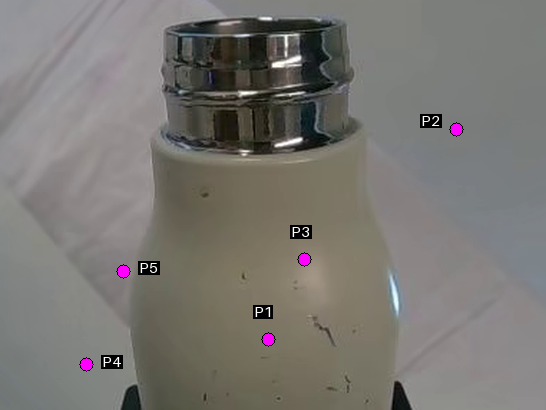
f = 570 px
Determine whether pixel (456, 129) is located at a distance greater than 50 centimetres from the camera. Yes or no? Yes
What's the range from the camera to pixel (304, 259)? Approximately 12.1 centimetres
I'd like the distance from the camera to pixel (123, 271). Approximately 65.2 centimetres
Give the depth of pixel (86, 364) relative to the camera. Approximately 46.8 centimetres
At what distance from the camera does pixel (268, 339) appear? Approximately 12.2 centimetres
